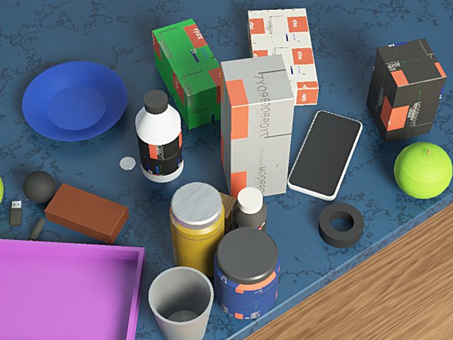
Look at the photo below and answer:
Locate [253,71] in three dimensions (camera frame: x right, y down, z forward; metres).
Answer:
(0.032, -0.117, 1.038)

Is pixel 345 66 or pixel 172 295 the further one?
pixel 345 66

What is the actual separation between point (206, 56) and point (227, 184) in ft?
0.61

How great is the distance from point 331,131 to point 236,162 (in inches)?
7.52

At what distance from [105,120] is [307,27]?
0.33 meters

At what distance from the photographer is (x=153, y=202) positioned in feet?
3.81

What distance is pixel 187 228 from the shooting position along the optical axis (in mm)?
998

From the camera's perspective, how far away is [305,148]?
120.5 centimetres

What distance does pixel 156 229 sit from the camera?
113.8 cm

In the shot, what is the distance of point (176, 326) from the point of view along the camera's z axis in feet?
3.18

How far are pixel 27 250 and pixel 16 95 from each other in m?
0.27

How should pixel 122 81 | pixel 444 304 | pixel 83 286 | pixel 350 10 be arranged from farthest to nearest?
1. pixel 444 304
2. pixel 350 10
3. pixel 122 81
4. pixel 83 286

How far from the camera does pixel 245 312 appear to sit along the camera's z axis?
1.04 m

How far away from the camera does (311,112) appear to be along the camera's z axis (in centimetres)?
125.3

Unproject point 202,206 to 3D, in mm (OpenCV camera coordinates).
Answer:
(-27, 42, 1001)

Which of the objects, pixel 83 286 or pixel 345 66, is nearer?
pixel 83 286

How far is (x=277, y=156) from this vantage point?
1099mm
